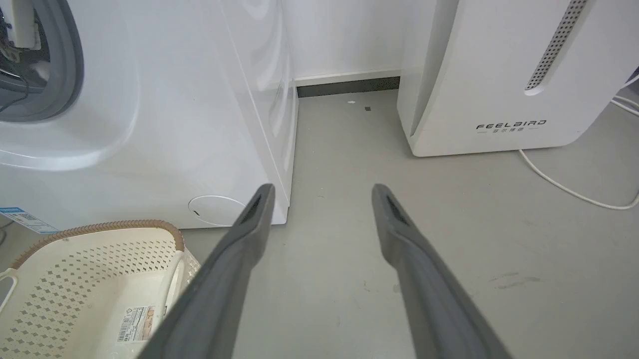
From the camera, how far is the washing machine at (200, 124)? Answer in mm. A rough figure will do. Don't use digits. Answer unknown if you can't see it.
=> three hundred five millimetres
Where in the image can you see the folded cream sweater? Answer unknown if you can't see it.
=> unknown
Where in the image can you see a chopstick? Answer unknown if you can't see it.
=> unknown
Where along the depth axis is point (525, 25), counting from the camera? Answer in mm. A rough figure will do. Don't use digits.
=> three hundred fifty-two millimetres
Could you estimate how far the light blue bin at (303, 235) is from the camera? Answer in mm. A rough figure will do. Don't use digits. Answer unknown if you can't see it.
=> unknown
